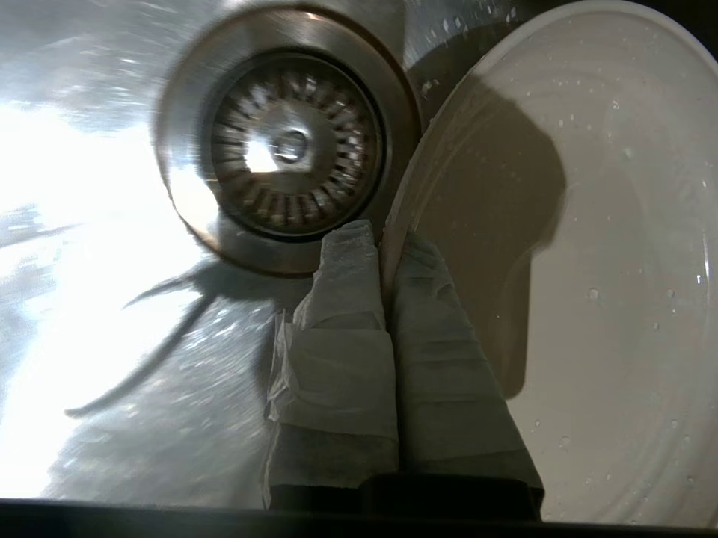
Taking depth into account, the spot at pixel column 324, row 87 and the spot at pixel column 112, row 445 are 8.0 inches apart.
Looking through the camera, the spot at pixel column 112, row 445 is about 9.1 inches away.
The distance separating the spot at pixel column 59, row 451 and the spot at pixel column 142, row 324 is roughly 2.9 inches.
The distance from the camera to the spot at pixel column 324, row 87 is 8.8 inches.
